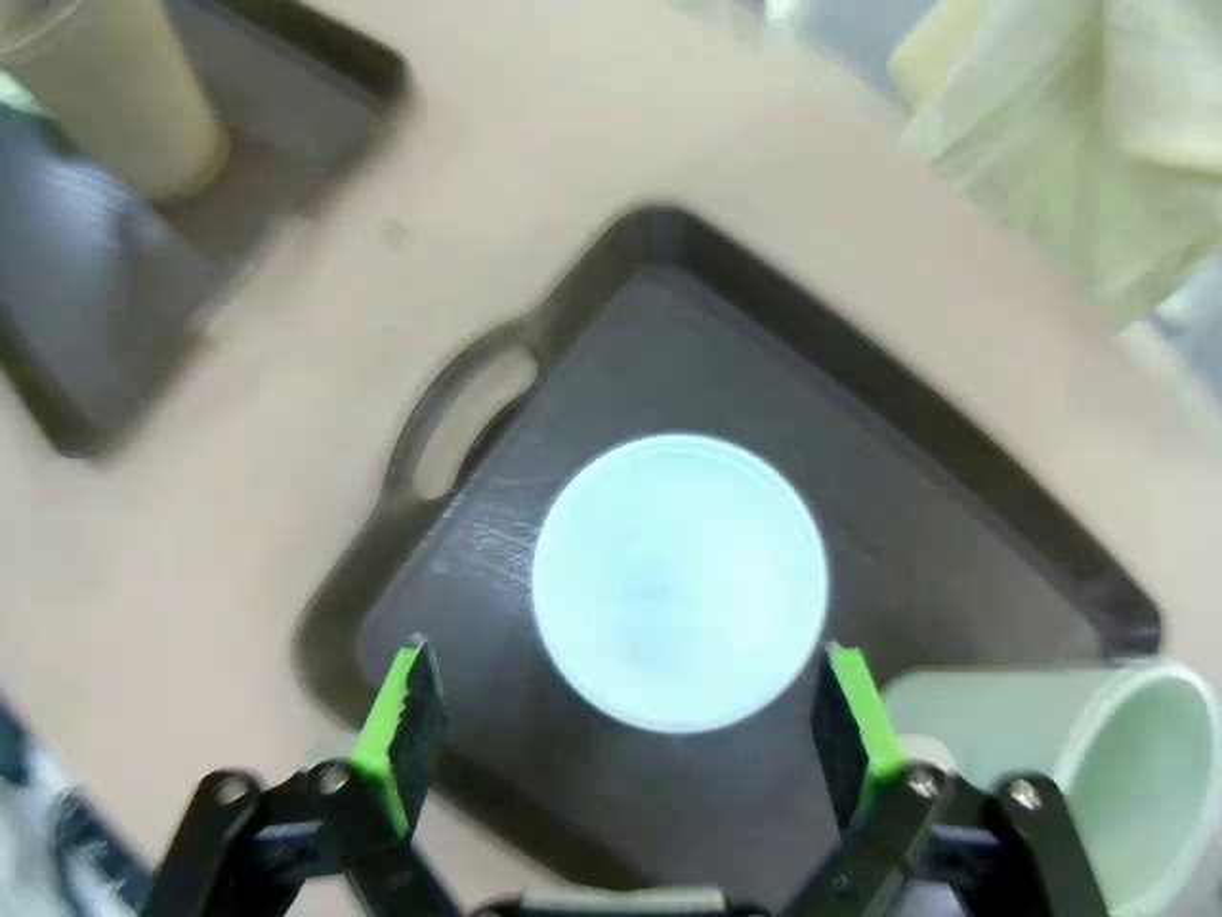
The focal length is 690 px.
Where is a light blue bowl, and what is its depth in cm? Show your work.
Position in the image: (676, 577)
Opposite edges: (680, 434), (680, 734)
Span in the image = 734 - 434 = 300 px
True span ≈ 11.5 cm
Distance from the camera = focal length · true span / span in the image = 690 · 11.5 / 300 = 26.4 cm
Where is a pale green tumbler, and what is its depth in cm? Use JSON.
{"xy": [1127, 767], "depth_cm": 19.6}
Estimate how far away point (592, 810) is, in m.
0.291
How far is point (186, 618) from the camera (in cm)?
29.3
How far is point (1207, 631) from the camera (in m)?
0.334
